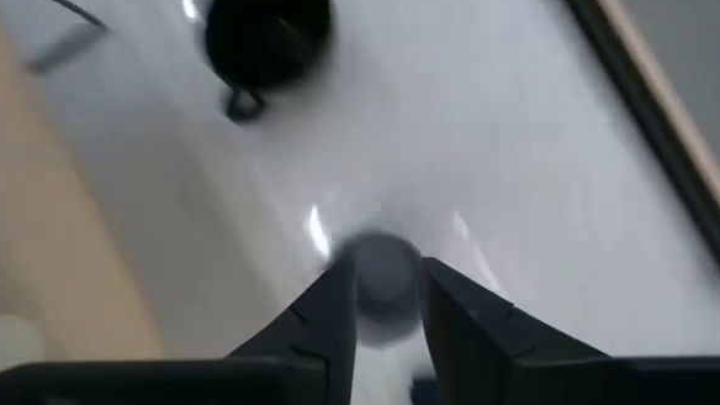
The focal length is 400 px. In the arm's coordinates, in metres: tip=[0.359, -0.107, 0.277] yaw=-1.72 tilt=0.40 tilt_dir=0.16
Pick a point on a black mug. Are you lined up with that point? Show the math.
Black mug: pixel (269, 19)
Where the gripper would land: (407, 230)
Gap right in the picture ≈ -0.121 m
Gap up in the picture ≈ 0.187 m
Picture right, in the arm's axes = (cos(yaw), sin(yaw)) = (cos(-1.72), sin(-1.72)) = (-0.149, -0.989)
Picture up, in the arm's axes = (-sin(yaw), cos(yaw)) = (0.989, -0.149)
Move = gap right × picture right + gap up × picture up = -0.121 × (-0.149, -0.989) + 0.187 × (0.989, -0.149) = (0.203, 0.092) m
Target = tip + move = (0.359, -0.107) + (0.203, 0.092) = (0.562, -0.015) m
Distance to move = √(0.203² + 0.092²) = 0.223 m
Lined up (within 0.02 m)? 0.223 ≥ 0.02, so no
